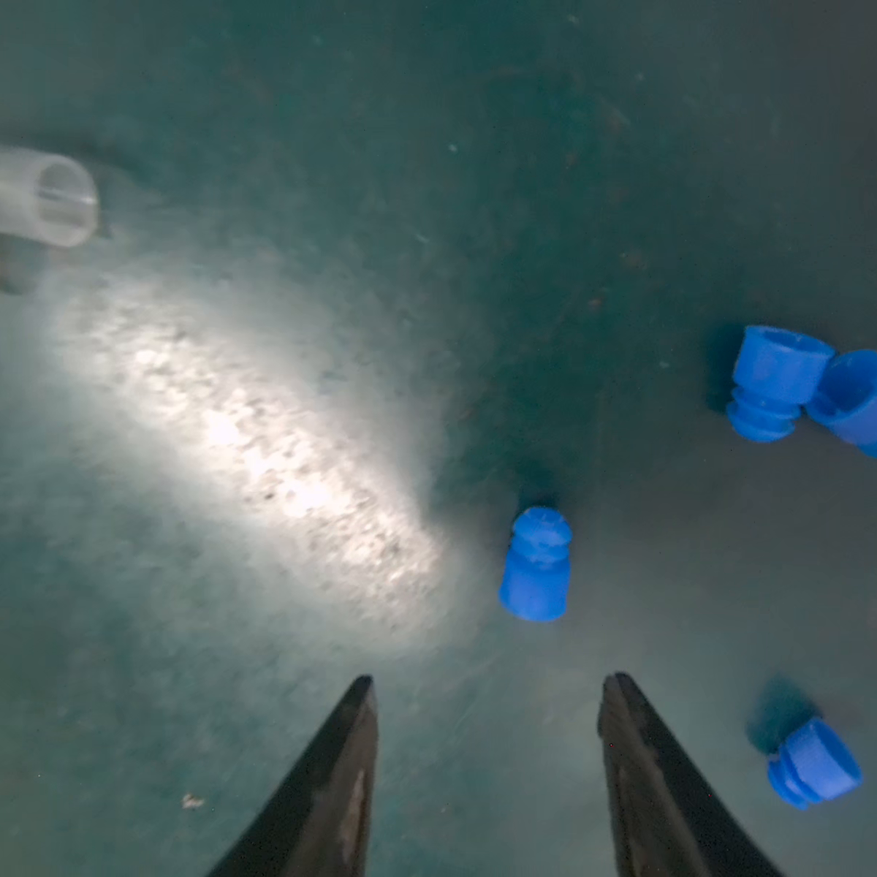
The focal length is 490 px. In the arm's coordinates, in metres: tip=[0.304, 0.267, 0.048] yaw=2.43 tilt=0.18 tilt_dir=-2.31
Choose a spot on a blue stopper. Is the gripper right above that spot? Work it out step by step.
Blue stopper: pixel (536, 561)
Going straight down, the gripper lands at: (485, 597)
Offset right in the image ≈ 0.011 m
Offset up in the image ≈ 0.018 m
Image right, in the arm's axes = (cos(yaw), sin(yaw)) = (cos(2.43), sin(2.43)) = (-0.757, 0.653)
Image up, in the arm's axes = (-sin(yaw), cos(yaw)) = (-0.653, -0.757)
Move = offset right · image right + offset up · image up = 0.011 · (-0.757, 0.653) + 0.018 · (-0.653, -0.757) = (-0.020, -0.006) m
Goal = tip + move = (0.304, 0.267) + (-0.020, -0.006) = (0.284, 0.261) m
Distance to move = √((-0.020)² + (-0.006)²) = 0.021 m
Lined up (within 0.02 m)? 0.021 ≥ 0.02, so no
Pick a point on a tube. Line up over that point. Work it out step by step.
Tube: pixel (25, 193)
Going straight down, the gripper lands at: (485, 597)
Offset right in the image ≈ -0.095 m
Offset up in the image ≈ 0.090 m
Image right, in the arm's axes = (cos(yaw), sin(yaw)) = (cos(2.43), sin(2.43)) = (-0.757, 0.653)
Image up, in the arm's axes = (-sin(yaw), cos(yaw)) = (-0.653, -0.757)
Move = offset right · image right + offset up · image up = -0.095 · (-0.757, 0.653) + 0.090 · (-0.653, -0.757) = (0.013, -0.130) m
Goal = tip + move = (0.304, 0.267) + (0.013, -0.130) = (0.317, 0.137) m
Distance to move = √(0.013² + (-0.130)²) = 0.131 m
Lined up before moving (within 0.02 m)? 0.131 ≥ 0.02, so no
